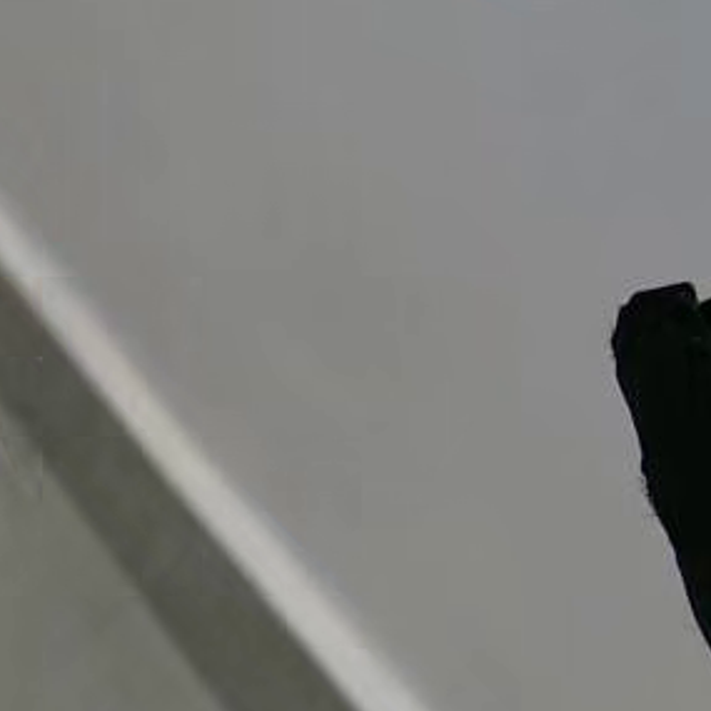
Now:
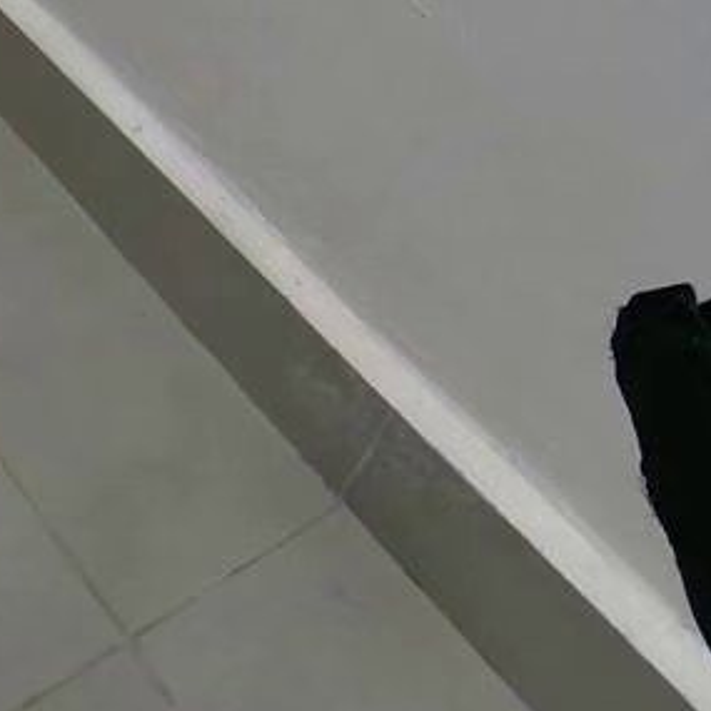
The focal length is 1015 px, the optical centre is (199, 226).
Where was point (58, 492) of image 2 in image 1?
out of view
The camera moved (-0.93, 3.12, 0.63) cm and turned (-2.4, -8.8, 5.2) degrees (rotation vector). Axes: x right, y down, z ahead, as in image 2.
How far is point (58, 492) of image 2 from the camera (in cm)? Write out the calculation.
Same point in image 1: out of view, so can't triangulate
Depth: about 61.3 cm
